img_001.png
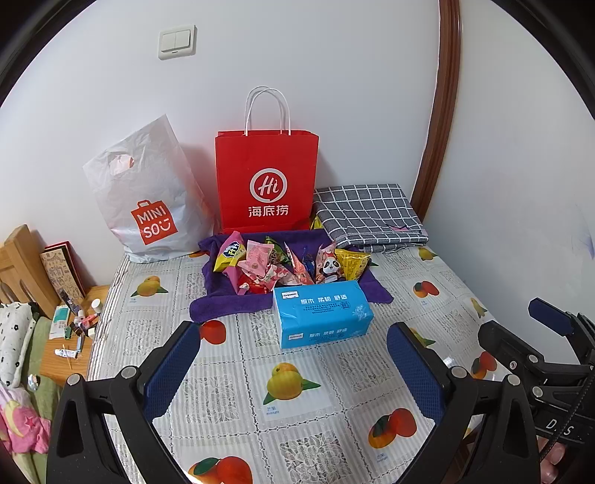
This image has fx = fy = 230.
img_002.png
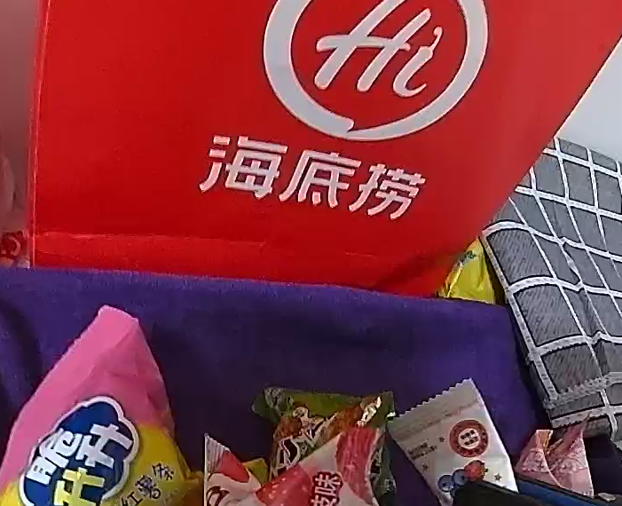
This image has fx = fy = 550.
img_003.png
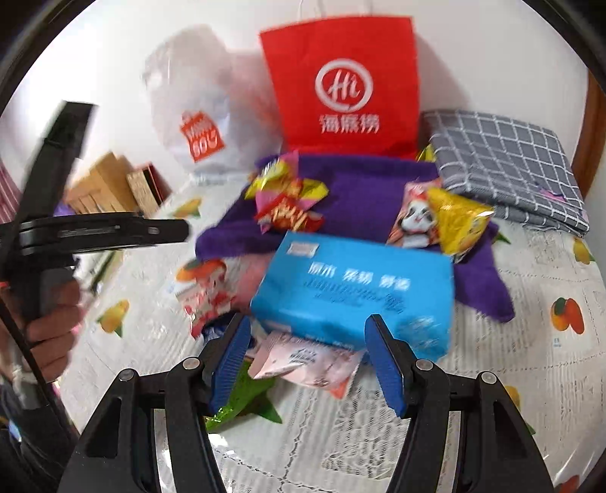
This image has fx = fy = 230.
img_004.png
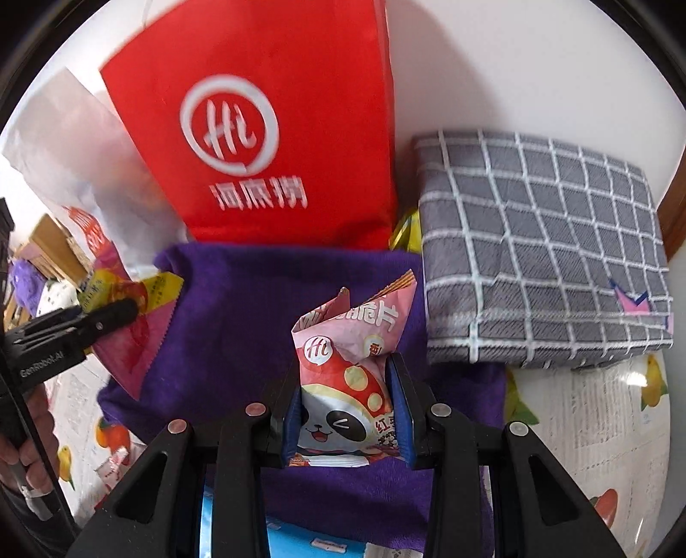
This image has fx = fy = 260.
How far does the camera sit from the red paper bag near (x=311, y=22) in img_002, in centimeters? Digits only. 17.5
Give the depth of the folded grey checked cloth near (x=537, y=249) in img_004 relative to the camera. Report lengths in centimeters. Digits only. 17.5
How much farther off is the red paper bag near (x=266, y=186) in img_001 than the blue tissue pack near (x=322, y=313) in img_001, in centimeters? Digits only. 15.4
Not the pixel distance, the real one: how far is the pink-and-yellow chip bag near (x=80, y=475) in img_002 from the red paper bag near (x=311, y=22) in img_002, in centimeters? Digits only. 15.7
